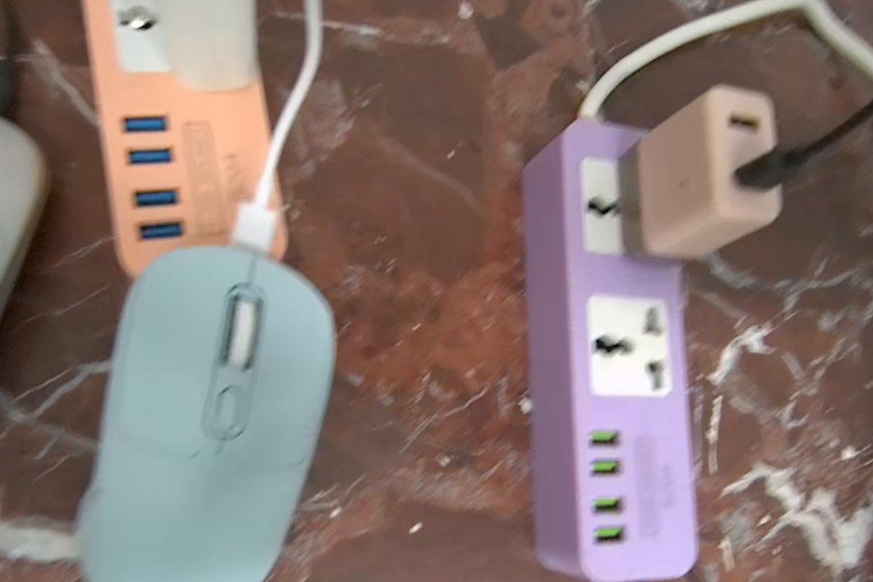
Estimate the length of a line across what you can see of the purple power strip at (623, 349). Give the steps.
Physical size ≈ 5.8 cm
Edge pixels: (529, 356), (684, 346)
Size in the image = √((684 - 529)² + (356 - 346)²) = 155 px
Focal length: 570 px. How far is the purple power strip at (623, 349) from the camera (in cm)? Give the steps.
Distance = focal length × physical size / size in the image = 570 × 5.8 / 155 = 21.3 cm
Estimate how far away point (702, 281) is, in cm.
26.2
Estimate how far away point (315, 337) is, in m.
0.17
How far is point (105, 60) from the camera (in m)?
0.17
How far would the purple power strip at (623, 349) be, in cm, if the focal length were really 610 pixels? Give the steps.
Distance = focal length × physical size / size in the image = 610 × 5.8 / 155 = 22.8 cm
